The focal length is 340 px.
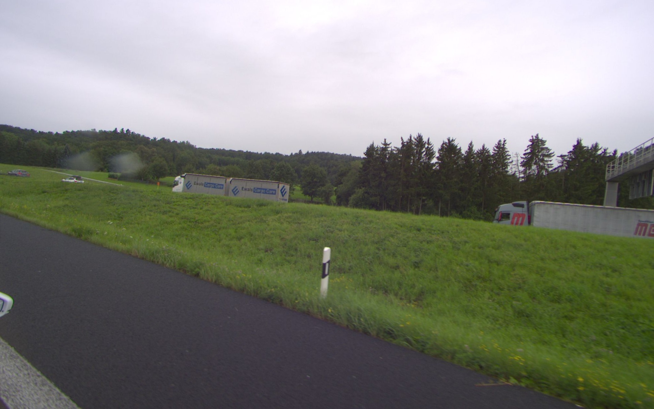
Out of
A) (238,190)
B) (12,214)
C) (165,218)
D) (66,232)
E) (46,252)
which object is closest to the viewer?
(46,252)

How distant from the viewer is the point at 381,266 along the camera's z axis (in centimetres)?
910

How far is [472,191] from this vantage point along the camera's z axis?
61.6 m

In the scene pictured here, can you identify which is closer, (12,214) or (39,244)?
(39,244)

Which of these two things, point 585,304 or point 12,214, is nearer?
point 585,304

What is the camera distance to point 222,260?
27.0ft

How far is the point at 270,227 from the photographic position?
12549 mm

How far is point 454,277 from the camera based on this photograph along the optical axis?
8.45 m

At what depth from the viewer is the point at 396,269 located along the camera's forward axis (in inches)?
359

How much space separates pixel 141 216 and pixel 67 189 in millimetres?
10953

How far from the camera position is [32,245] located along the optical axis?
7.17 m

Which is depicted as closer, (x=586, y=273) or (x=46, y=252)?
(x=46, y=252)

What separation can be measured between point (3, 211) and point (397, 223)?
14524 millimetres

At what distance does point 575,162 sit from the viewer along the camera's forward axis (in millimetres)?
64869

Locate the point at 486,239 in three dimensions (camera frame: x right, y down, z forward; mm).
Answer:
(5000, 798, 10642)

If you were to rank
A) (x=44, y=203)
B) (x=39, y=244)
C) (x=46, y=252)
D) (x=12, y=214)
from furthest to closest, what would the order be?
(x=44, y=203)
(x=12, y=214)
(x=39, y=244)
(x=46, y=252)

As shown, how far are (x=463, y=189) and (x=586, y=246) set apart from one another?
59.2 metres

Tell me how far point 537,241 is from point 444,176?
55.6 m

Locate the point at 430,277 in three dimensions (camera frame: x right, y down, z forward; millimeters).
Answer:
(2532, 1520, 8316)

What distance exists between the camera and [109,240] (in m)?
8.76

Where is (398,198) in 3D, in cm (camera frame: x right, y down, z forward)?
(1295, -272, 6189)

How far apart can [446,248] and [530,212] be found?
22490 millimetres

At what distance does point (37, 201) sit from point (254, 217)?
14049 millimetres
